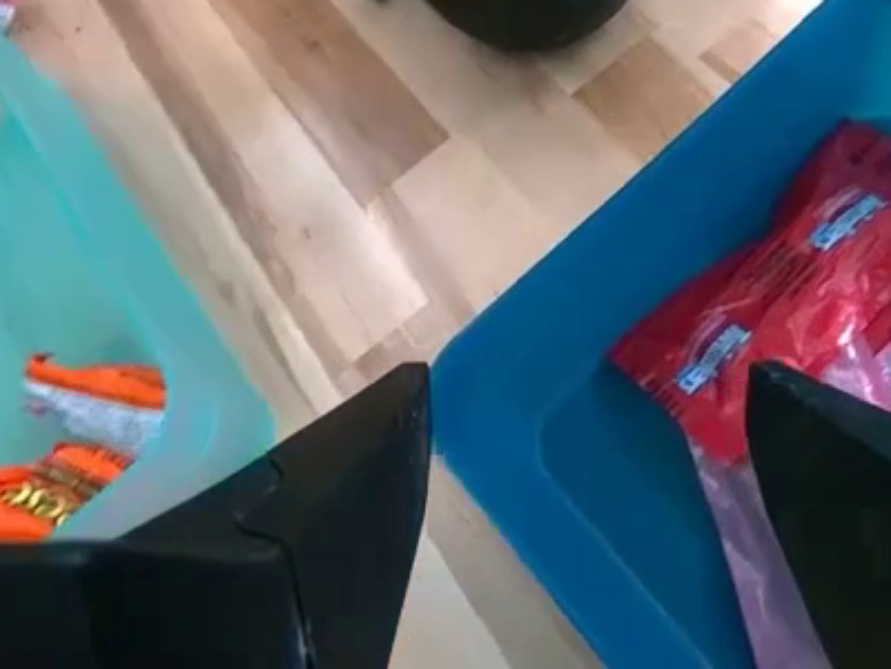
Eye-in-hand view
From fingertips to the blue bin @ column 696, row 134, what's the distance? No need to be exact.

9 cm

